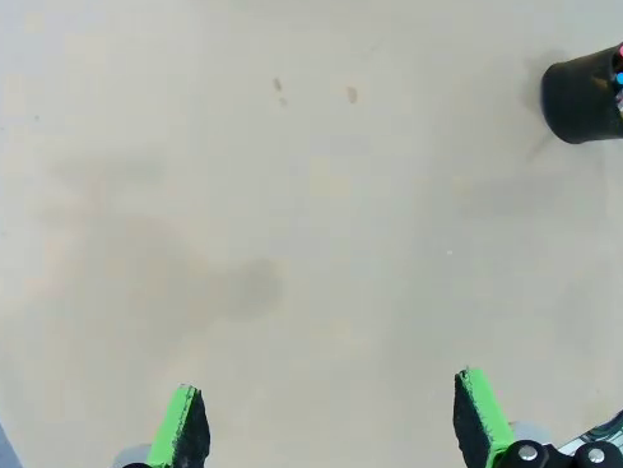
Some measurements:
Tell me how far into the scene the pen holder at (601,95) sits, measured from the camera.
a: 30.5 cm
b: 63.7 cm
Answer: a: 30.5 cm
Give me the range from the camera to pixel (204,226).
a: 34.4 cm
b: 21.4 cm
Answer: a: 34.4 cm
What's the depth of pixel (543,273) in this frame?
a: 28.0 cm
b: 13.5 cm
c: 19.4 cm
d: 40.3 cm
Answer: d: 40.3 cm
For this image, determine the depth of pixel (190,309).
a: 34.8 cm
b: 13.9 cm
c: 22.0 cm
Answer: a: 34.8 cm
What is the depth value of pixel (395,182)?
a: 225.6 cm
b: 123.3 cm
c: 36.8 cm
d: 67.3 cm
Answer: c: 36.8 cm
does pixel (326,142) exceed 20 cm in distance from the camera
a: No
b: Yes
Answer: b: Yes
Tell me how far into the scene pixel (359,466) sits, measured from the camera.
a: 39.0 cm
b: 170.2 cm
c: 81.4 cm
Answer: a: 39.0 cm
For this image, determine the depth of pixel (400,91).
a: 63.8 cm
b: 36.0 cm
Answer: b: 36.0 cm
